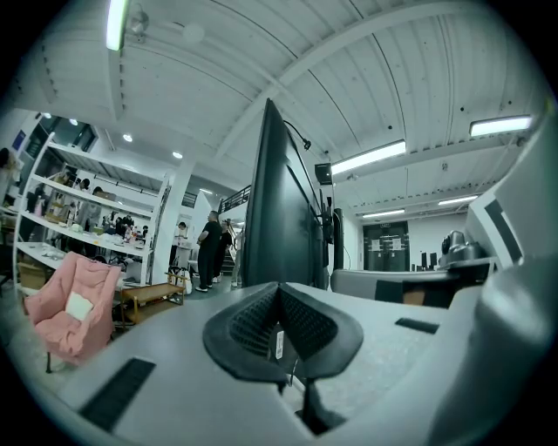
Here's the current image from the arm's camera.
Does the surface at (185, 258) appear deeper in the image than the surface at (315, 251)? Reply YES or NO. YES.
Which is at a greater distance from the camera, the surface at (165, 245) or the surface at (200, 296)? The surface at (200, 296).
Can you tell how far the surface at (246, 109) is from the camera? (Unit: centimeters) 135 centimetres.
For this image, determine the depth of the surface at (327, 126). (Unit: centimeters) 149 centimetres.
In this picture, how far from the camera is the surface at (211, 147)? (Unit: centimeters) 205 centimetres.
